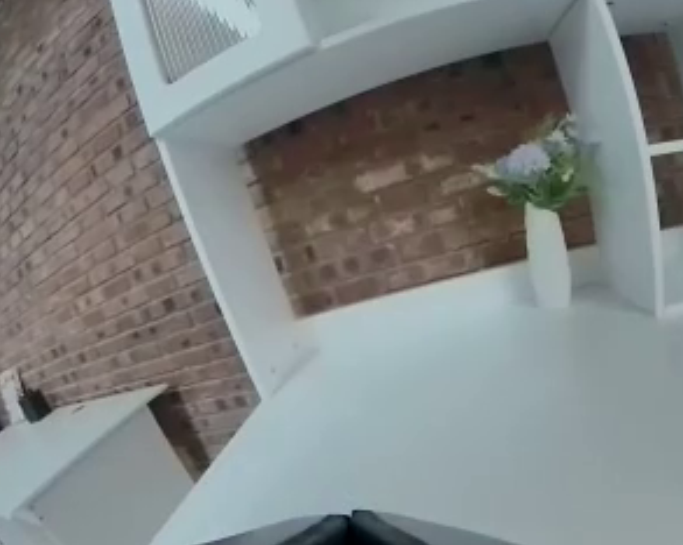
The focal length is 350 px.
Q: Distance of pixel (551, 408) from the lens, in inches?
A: 13.4
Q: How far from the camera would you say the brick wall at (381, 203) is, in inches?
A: 31.0
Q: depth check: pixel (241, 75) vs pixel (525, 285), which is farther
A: pixel (525, 285)
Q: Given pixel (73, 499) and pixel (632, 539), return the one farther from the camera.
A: pixel (73, 499)
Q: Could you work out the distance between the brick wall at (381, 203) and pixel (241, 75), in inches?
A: 16.0
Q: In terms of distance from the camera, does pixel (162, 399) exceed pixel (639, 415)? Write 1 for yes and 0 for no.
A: 1
